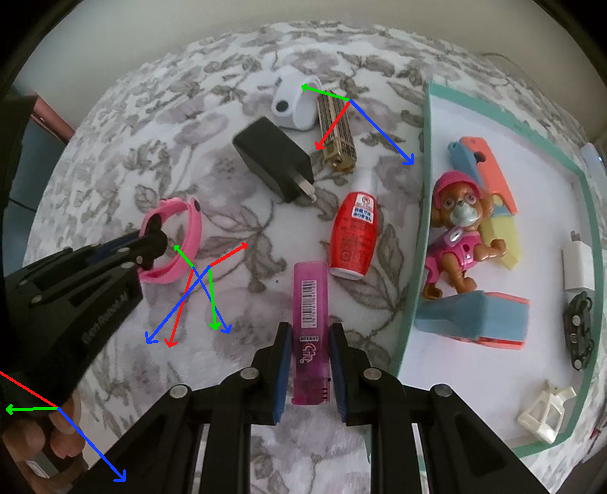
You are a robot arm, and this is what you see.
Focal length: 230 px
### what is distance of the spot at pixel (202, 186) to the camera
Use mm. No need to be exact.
180 mm

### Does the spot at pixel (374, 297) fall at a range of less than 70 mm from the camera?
no

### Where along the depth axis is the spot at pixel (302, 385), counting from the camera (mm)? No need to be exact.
110 mm

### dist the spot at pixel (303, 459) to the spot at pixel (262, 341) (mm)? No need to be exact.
95 mm

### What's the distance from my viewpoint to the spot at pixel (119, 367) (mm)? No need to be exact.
156 mm

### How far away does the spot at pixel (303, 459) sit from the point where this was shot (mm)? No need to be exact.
125 mm

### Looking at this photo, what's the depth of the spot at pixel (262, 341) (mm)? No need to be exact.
147 mm

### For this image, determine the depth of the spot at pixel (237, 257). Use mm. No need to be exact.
161 mm

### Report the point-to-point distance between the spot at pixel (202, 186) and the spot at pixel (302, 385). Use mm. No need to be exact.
173 mm

